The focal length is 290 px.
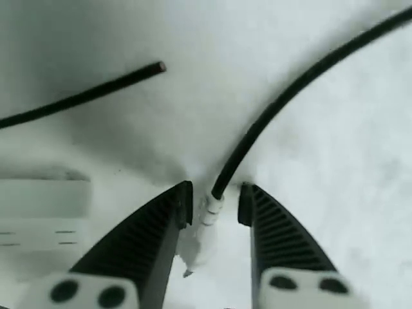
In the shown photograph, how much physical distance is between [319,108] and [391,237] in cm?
9.7

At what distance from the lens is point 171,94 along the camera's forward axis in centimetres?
9.5

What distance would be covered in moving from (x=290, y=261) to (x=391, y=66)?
0.211ft

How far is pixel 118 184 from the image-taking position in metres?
0.131

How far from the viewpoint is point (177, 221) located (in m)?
0.118

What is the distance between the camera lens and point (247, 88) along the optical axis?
0.092 metres

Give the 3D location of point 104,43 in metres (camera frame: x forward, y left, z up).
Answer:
(0.084, 0.031, 0.032)

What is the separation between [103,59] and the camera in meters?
0.088

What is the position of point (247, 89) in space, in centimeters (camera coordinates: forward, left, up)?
(9.2, -1.1, 2.1)

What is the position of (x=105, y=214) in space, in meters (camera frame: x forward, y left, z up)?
(0.148, 0.054, -0.030)

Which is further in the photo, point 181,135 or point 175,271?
point 175,271

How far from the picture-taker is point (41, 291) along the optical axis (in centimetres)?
7.0

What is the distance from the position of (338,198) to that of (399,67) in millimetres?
63

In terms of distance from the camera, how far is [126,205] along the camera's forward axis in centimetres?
14.1

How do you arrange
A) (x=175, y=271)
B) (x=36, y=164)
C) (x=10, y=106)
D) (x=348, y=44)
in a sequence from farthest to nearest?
(x=175, y=271) → (x=36, y=164) → (x=10, y=106) → (x=348, y=44)

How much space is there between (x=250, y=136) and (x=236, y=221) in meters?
0.059

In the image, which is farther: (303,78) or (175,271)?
(175,271)

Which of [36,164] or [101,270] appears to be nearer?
[101,270]

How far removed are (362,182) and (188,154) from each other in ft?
0.238

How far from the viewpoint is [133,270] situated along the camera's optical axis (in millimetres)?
83

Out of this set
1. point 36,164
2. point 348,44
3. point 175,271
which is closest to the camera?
point 348,44

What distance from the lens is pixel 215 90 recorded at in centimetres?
9.3

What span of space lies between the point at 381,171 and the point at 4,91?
0.142 metres
